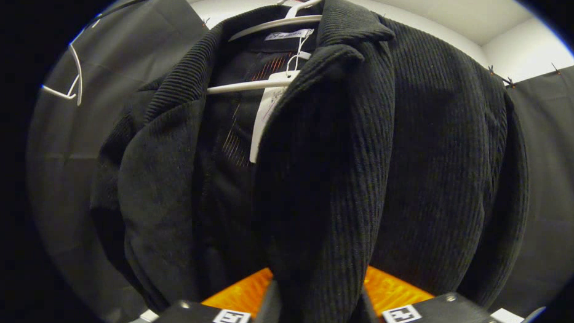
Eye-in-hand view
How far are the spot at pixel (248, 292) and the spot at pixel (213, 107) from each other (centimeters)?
Approx. 19.1cm.

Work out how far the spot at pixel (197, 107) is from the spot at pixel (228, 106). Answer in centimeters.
Approx. 3.7cm.

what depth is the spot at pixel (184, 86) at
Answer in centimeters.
Approx. 14.8cm.

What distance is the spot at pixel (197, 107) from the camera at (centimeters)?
Approx. 16.3cm.

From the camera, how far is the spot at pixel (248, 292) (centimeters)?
Approx. 8.6cm.

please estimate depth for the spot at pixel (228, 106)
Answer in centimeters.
Approx. 19.2cm.

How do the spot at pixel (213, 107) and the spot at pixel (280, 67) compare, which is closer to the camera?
The spot at pixel (280, 67).

